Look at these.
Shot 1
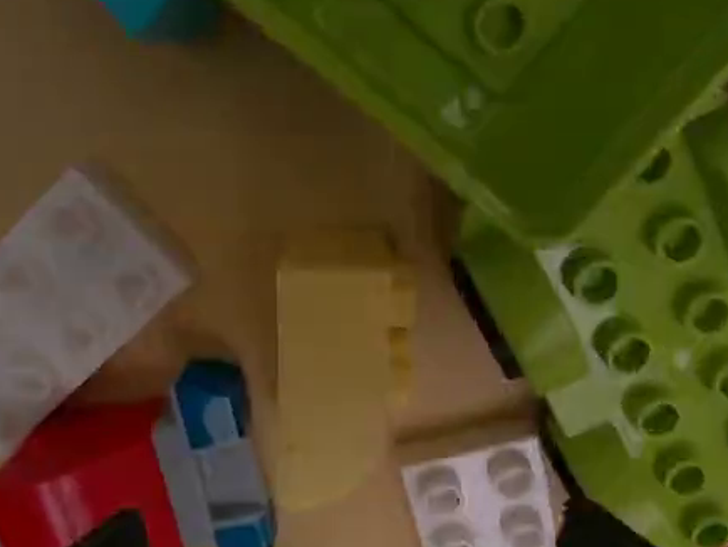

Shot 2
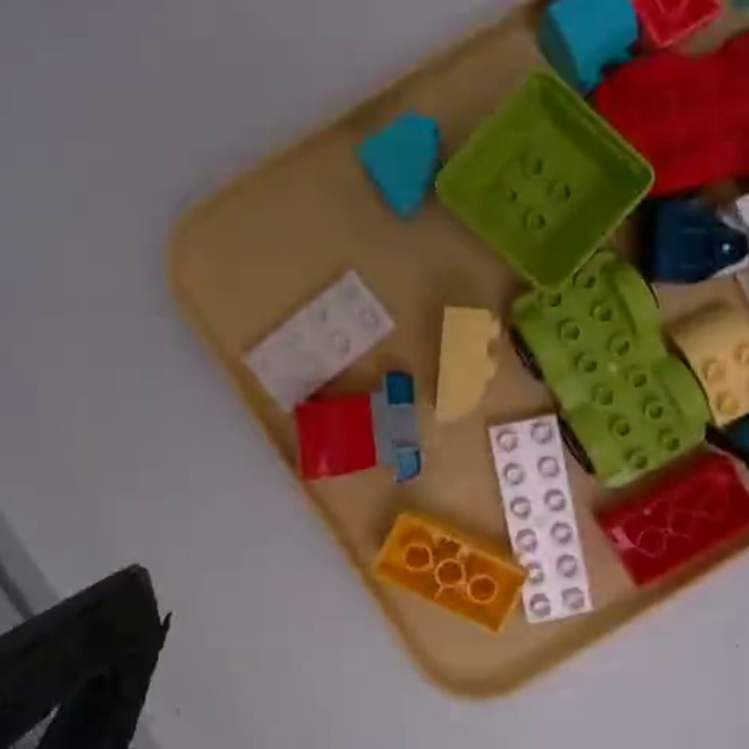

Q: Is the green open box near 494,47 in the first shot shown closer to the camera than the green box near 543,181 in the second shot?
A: Yes.
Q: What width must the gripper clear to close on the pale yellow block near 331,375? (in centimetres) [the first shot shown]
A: Approximately 2.4cm.
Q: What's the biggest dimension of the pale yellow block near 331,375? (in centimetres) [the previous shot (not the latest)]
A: Approximately 5.2cm.
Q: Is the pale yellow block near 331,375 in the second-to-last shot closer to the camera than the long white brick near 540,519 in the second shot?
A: Yes.
